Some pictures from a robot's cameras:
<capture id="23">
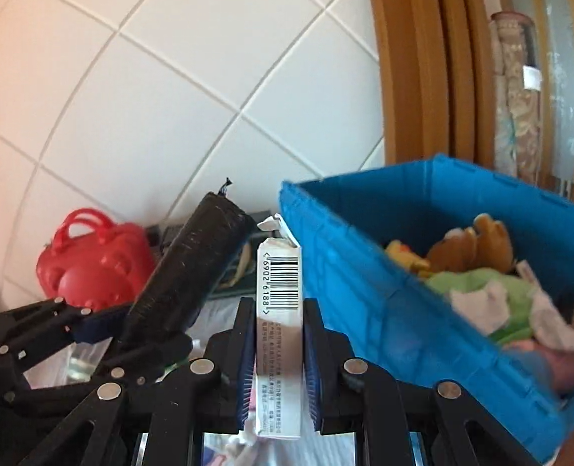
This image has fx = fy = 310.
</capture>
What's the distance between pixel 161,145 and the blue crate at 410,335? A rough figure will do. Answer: Approx. 74 cm
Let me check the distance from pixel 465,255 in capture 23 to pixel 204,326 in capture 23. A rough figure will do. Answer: Approx. 56 cm
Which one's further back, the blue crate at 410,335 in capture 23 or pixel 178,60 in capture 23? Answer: Pixel 178,60 in capture 23
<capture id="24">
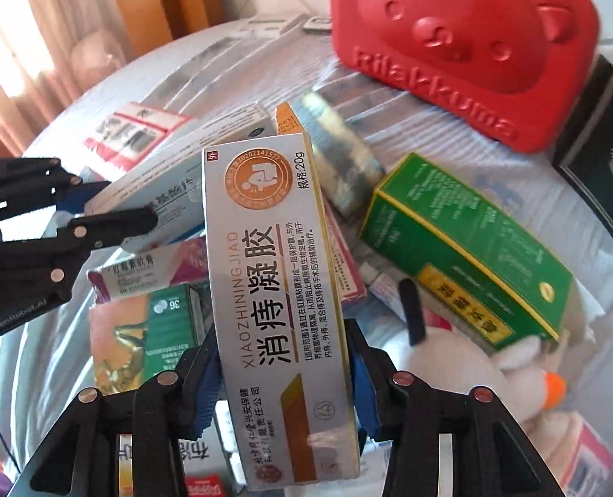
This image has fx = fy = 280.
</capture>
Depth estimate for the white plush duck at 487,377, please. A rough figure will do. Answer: Approx. 13 cm
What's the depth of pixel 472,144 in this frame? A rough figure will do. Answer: Approx. 23 cm
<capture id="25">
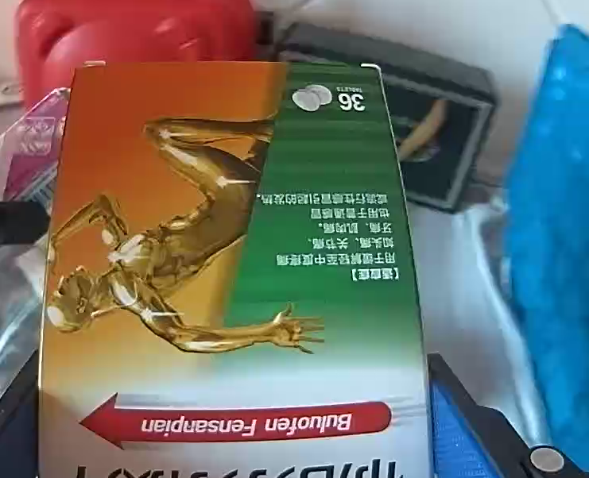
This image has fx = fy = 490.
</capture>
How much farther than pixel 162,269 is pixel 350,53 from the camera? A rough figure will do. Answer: Approx. 45 cm
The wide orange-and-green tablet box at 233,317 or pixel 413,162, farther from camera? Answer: Pixel 413,162
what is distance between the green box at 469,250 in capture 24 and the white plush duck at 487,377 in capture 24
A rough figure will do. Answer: Approx. 8 cm
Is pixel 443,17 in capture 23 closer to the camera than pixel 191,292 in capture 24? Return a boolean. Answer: False
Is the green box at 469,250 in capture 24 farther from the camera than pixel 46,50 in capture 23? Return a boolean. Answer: False
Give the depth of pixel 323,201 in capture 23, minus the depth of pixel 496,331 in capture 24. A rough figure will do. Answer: 47 cm
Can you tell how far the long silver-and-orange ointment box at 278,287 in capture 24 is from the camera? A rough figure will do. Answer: Approx. 9 cm
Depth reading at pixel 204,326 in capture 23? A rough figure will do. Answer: Approx. 66 cm
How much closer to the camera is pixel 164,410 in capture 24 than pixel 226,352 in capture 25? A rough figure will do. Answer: 4 cm
